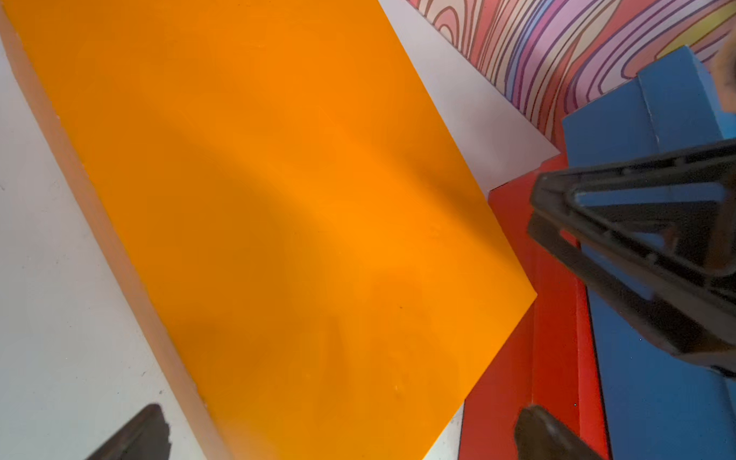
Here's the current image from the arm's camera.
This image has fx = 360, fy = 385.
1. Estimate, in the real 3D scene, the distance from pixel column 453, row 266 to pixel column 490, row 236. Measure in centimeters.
5.8
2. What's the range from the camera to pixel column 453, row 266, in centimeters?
25.0
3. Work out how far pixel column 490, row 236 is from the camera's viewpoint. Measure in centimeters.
29.0
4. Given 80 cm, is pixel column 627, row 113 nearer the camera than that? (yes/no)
Yes.
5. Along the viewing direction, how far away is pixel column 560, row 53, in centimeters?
60.5
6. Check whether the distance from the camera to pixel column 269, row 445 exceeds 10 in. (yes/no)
No.
